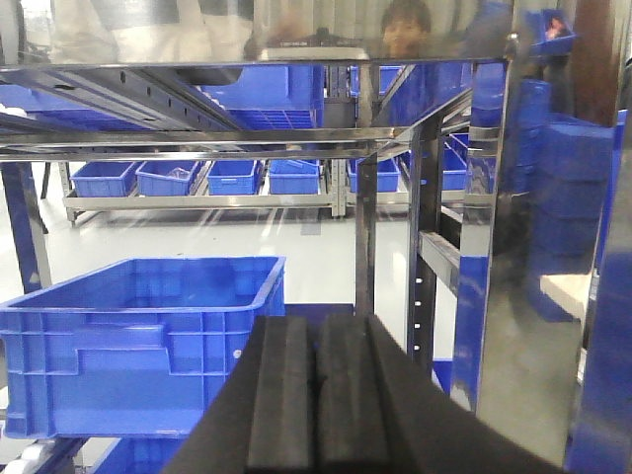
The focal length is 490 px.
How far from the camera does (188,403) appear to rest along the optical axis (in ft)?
2.086

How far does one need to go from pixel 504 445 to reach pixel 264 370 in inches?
1.70

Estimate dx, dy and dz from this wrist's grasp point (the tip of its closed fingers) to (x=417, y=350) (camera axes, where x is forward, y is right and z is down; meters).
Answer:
(0.801, 0.186, 0.212)

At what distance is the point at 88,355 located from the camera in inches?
23.32

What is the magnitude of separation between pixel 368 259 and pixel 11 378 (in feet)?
1.956

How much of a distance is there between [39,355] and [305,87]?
478 millimetres

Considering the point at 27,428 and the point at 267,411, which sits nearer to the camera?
the point at 267,411

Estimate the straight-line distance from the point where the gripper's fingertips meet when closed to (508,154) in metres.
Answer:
0.116

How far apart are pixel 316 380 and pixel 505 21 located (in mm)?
139

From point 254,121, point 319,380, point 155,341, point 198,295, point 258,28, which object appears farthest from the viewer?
point 198,295

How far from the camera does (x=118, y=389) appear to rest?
614mm

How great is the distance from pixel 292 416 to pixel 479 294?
0.156m

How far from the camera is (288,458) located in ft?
0.232

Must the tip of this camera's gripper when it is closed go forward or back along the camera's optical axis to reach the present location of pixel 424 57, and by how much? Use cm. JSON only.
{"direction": "forward", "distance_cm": 7.6}

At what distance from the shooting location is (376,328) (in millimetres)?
109

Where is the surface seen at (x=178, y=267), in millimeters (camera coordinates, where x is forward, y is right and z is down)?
(1014, -289, 96)

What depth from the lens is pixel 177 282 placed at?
1005mm

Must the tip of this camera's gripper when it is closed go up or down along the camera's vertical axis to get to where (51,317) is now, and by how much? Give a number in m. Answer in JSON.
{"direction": "down", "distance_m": 0.077}

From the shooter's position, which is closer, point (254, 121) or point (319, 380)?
point (319, 380)

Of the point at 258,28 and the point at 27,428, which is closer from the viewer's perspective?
the point at 258,28

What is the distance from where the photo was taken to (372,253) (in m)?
0.951

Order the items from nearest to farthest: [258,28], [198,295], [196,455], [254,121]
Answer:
[196,455] → [258,28] → [254,121] → [198,295]

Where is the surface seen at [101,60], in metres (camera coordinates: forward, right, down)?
(0.184, -0.081, -0.060)

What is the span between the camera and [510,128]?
188 mm

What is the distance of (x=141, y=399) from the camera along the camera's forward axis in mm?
618

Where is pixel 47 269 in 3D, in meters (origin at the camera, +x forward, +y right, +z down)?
(0.886, -0.485, 0.087)

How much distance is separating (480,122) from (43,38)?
170 mm
